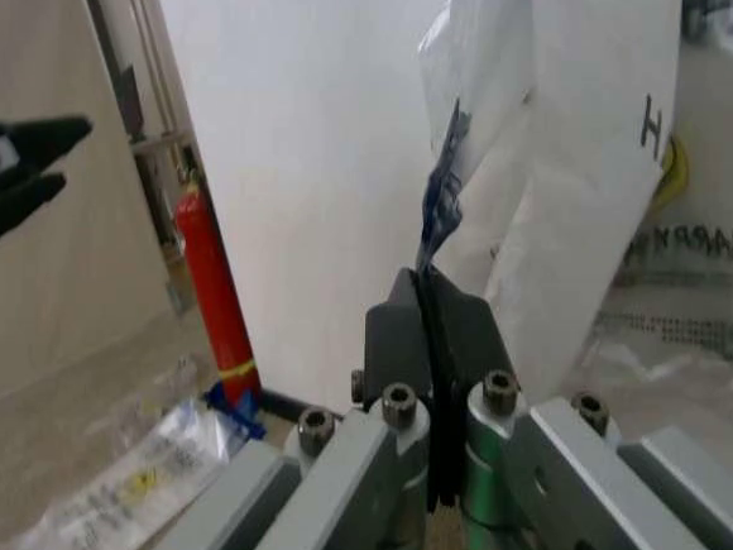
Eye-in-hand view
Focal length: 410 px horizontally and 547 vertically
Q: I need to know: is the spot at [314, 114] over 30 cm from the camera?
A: yes
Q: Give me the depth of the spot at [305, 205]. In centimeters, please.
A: 71.4 cm
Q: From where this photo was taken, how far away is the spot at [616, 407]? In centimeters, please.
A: 39.7 cm
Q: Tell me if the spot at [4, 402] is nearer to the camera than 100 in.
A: yes
